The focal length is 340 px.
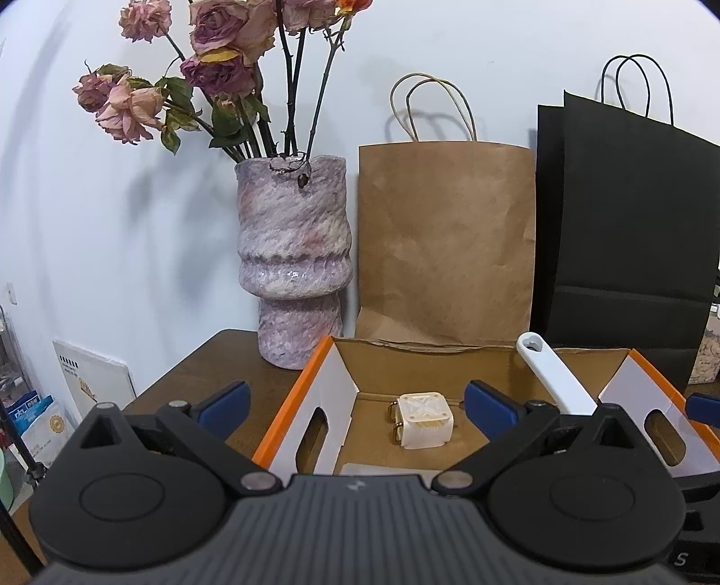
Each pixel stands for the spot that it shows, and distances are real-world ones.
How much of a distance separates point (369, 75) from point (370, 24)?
8.2cm

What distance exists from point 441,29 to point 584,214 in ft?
0.97

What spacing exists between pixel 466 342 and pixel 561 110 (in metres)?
0.28

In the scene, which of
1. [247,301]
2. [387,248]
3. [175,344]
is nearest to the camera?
[387,248]

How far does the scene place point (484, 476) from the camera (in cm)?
6.0

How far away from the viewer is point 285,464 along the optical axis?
18.4 centimetres

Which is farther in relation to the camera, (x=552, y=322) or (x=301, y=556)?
(x=552, y=322)

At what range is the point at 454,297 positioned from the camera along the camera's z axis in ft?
1.18

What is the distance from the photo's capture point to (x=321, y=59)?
36.7cm

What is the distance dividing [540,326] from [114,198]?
29.16 inches

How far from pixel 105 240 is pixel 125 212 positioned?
9.6cm

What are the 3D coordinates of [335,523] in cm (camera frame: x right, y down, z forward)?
(-0.4, 3.8, 4.8)

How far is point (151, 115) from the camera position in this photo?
0.25 meters

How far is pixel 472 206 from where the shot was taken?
13.22 inches

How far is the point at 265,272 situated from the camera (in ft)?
1.12

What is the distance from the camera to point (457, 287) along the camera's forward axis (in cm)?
35.5

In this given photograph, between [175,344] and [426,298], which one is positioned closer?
[426,298]

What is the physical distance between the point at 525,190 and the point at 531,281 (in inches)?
3.96

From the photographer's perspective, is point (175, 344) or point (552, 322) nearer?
point (552, 322)

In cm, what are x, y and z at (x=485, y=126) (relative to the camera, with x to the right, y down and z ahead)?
(15.9, -21.8, 35.8)

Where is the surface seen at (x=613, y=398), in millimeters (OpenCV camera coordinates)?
(273, 104, 272)

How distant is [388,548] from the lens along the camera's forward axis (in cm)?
4.2

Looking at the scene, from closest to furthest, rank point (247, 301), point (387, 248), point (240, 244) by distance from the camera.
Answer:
point (240, 244) < point (387, 248) < point (247, 301)
